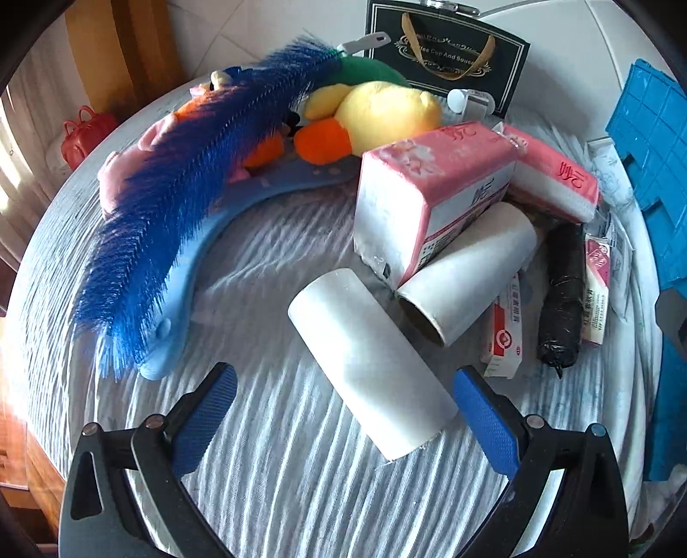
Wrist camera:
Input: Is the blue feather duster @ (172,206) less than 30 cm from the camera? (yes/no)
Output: yes
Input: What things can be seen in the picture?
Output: Blue feather duster, plush toys, light blue curved handle, pink tissue packs, white rolls, black wrapped roll, small boxes, black gift box or bag, blue plastic crate
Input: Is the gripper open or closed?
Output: It is open.
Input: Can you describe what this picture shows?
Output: An open gripper with blue pads reaches over a round table covered in wrinkled grey cloth, where white rolls, pink tissue packs, plush toys, a blue feather duster and other small items are laid out.
